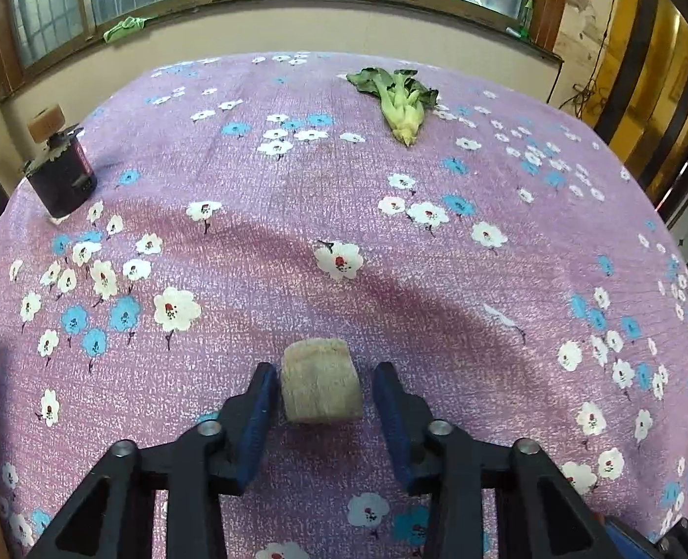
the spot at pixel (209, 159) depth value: 210 mm
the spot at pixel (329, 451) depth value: 107 mm
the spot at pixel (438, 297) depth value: 135 mm
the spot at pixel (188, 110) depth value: 267 mm
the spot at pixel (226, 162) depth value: 208 mm
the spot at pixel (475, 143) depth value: 260 mm
